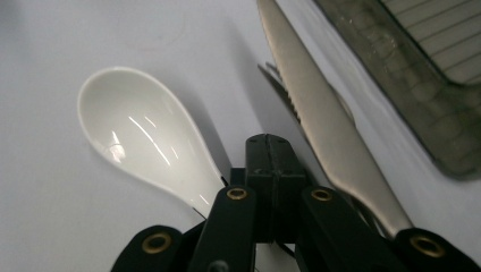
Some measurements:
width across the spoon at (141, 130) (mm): 40
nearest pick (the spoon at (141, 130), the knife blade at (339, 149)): knife blade
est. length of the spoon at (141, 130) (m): 0.070
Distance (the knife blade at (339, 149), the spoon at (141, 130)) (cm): 8.7
